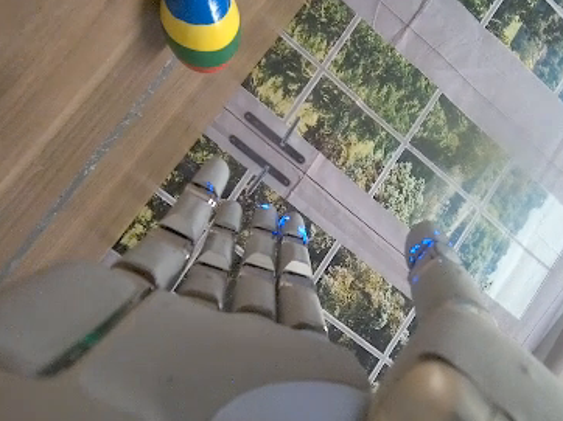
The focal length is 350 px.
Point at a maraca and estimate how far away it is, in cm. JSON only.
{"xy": [201, 16], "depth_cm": 23.4}
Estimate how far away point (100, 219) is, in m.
0.431
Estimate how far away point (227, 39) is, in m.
0.255
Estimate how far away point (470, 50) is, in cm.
66.9
